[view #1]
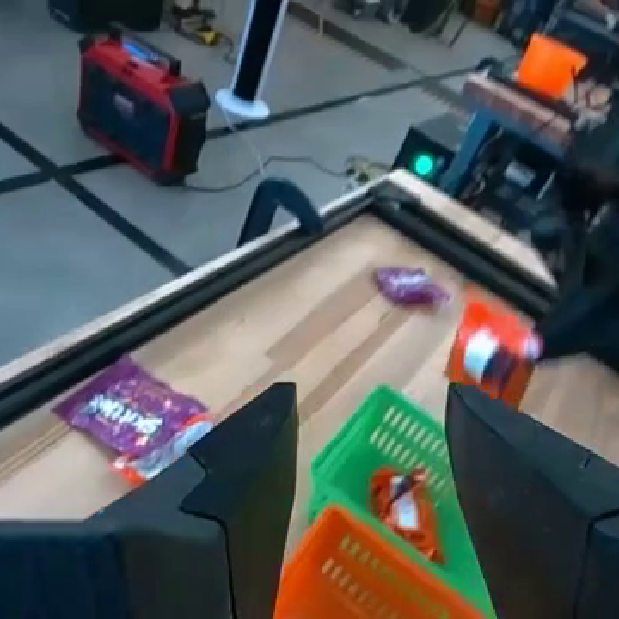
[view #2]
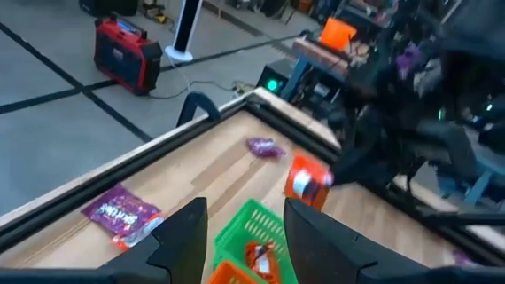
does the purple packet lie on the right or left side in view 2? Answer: left
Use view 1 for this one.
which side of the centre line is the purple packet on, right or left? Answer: left
